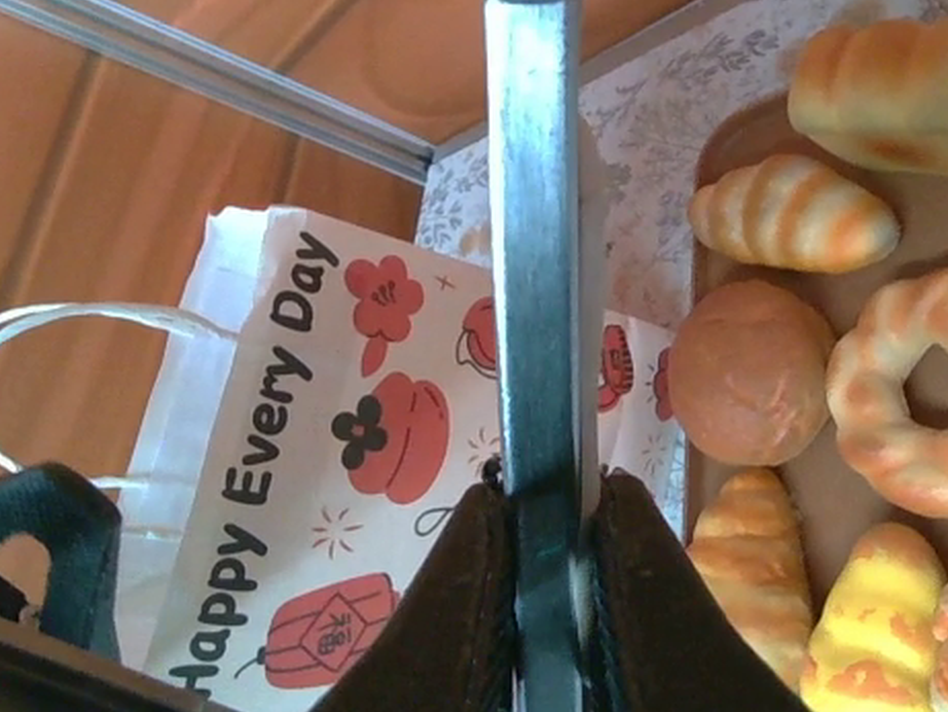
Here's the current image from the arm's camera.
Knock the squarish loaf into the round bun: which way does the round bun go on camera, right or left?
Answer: left
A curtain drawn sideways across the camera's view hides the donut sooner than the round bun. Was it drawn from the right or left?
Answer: right
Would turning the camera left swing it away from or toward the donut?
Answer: away from
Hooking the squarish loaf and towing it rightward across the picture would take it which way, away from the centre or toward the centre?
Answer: away from the centre
